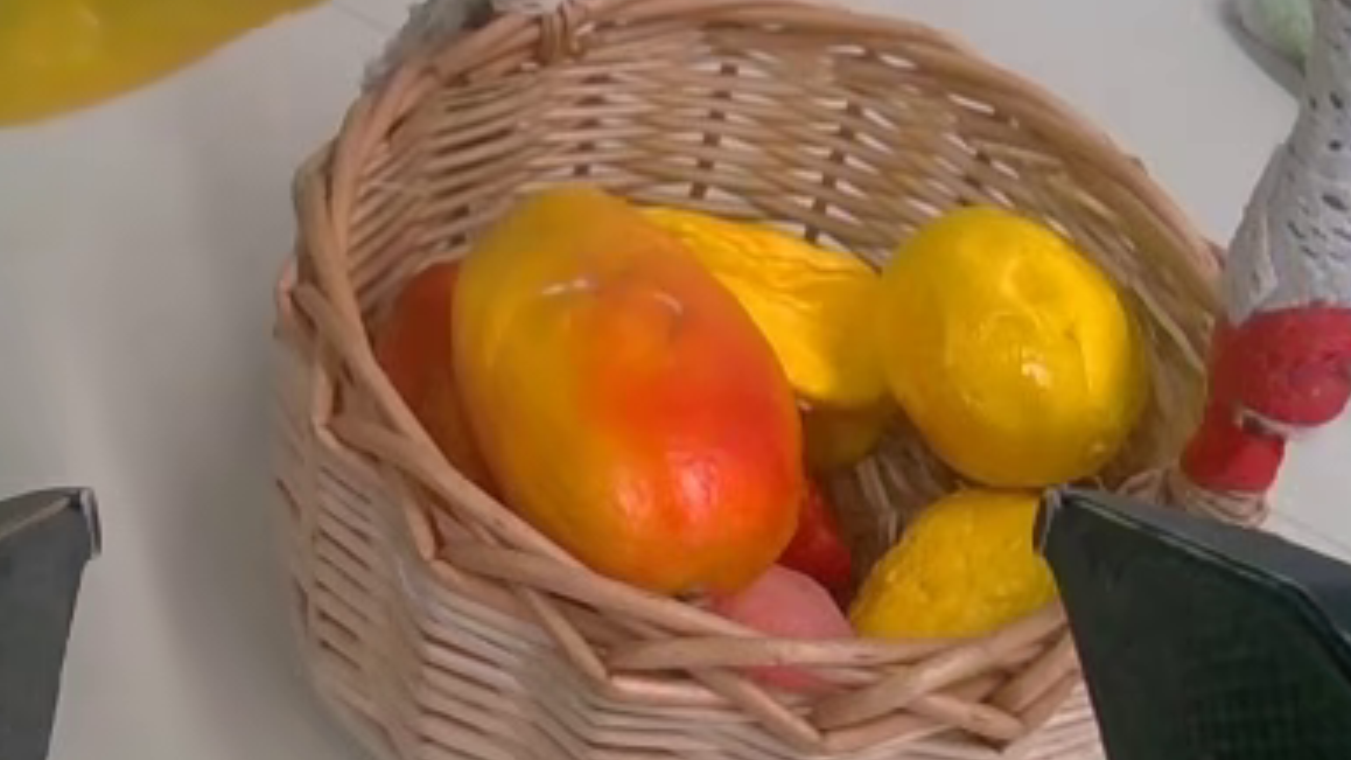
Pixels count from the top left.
Is the breadth of the lemon at <1009, 348> smaller than 1.4 in? True or false?
false
I'm wondering how far the lemon at <1009, 348> is from the mango at <628, 401>.
3.5 in
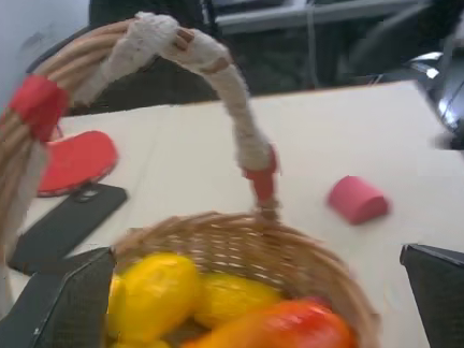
I'm wondering how far the lemon at <160, 287> is from the basket at <250, 244>.
2.9 in
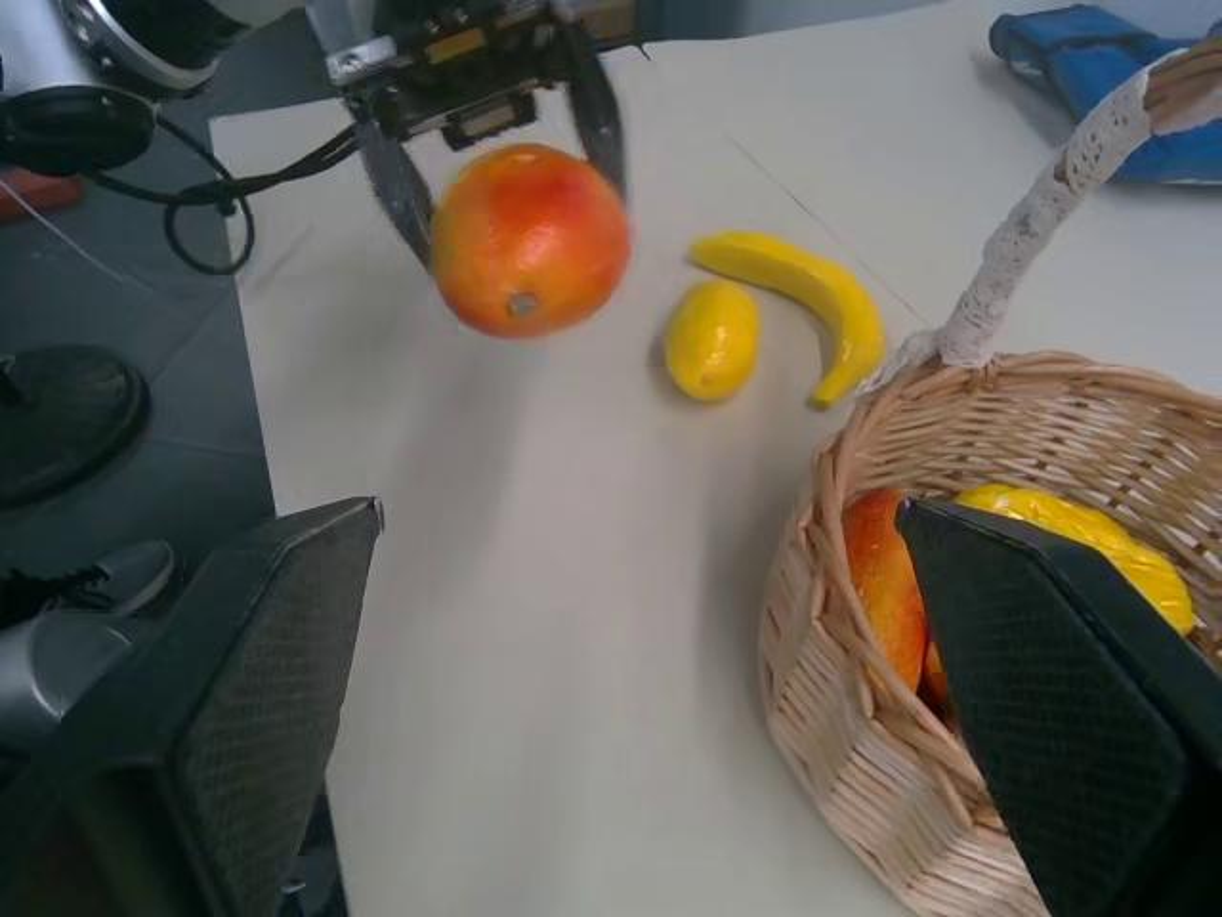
I'm wondering how far the banana at <757, 258> is from the lemon at <715, 323>.
3.4 in
